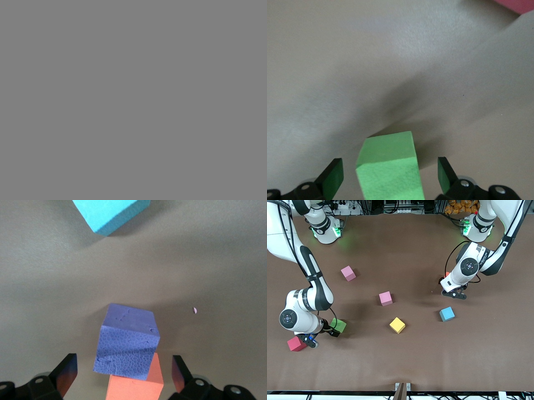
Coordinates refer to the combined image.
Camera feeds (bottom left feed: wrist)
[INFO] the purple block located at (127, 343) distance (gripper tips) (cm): 2.0
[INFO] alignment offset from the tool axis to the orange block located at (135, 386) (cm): 1.1 to the right, 3.7 down
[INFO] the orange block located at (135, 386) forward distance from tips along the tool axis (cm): 1.8
